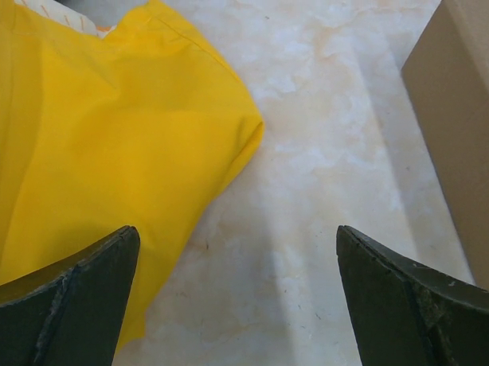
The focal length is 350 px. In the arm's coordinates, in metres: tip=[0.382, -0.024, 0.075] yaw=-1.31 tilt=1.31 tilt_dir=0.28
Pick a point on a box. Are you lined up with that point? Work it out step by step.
Box: pixel (487, 65)
Going straight down, the gripper lands at: (241, 266)
Gap right in the image ≈ 0.129 m
Gap up in the image ≈ 0.087 m
Image right, in the arm's axes = (cos(yaw), sin(yaw)) = (cos(-1.31), sin(-1.31)) = (0.258, -0.966)
Image up, in the arm's axes = (-sin(yaw), cos(yaw)) = (0.966, 0.258)
Move = gap right · image right + gap up · image up = 0.129 · (0.258, -0.966) + 0.087 · (0.966, 0.258) = (0.117, -0.102) m
Target = tip + move = (0.382, -0.024) + (0.117, -0.102) = (0.499, -0.126) m
Distance to move = √(0.117² + (-0.102)²) = 0.155 m
Lined up (within 0.02 m)? 0.155 ≥ 0.02, so no
